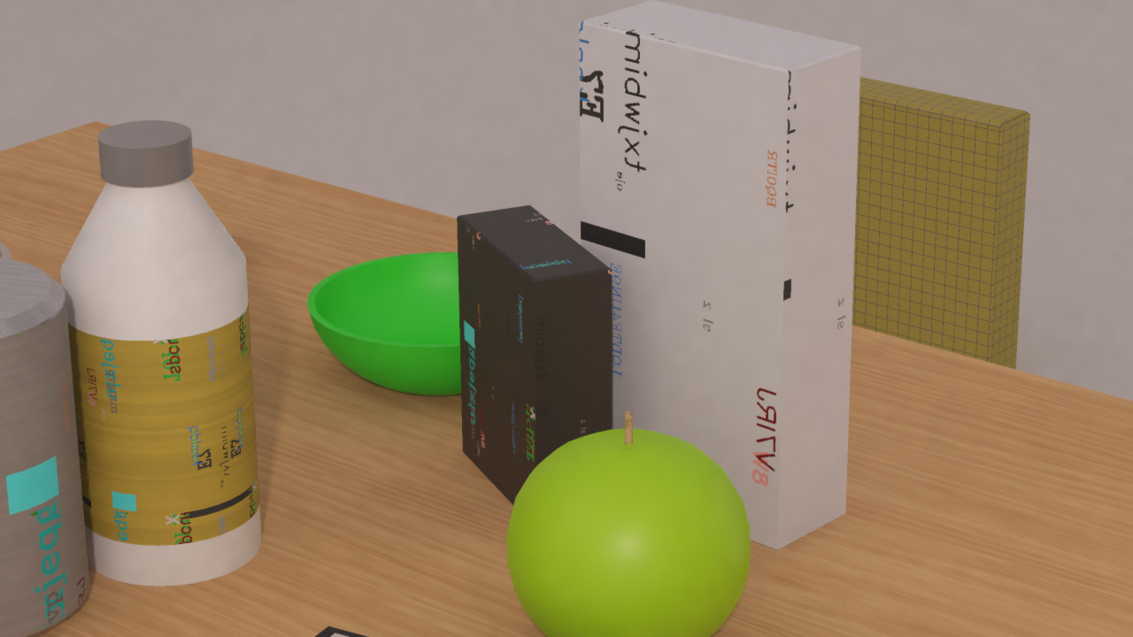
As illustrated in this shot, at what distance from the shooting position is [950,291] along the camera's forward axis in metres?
2.67

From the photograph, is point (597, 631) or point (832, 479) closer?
point (597, 631)

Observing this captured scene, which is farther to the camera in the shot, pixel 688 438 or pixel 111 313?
pixel 688 438

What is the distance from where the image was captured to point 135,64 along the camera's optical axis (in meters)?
3.89

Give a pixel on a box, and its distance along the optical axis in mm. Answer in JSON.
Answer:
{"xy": [529, 342], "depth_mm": 907}

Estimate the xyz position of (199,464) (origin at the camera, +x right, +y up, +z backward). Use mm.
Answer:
(-120, -48, -882)

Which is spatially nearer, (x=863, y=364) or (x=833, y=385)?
(x=833, y=385)

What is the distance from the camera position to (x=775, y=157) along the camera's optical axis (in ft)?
2.84

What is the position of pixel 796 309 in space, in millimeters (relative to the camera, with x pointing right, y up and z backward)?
(76, 3, -886)

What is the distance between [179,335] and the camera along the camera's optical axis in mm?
864

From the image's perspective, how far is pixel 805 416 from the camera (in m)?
0.91

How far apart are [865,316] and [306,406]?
5.795 feet

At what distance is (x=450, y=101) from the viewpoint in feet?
12.16

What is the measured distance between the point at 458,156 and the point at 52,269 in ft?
7.60

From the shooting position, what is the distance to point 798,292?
88.5 centimetres

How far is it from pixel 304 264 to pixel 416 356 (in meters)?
0.18

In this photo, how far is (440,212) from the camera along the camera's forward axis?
327.8cm
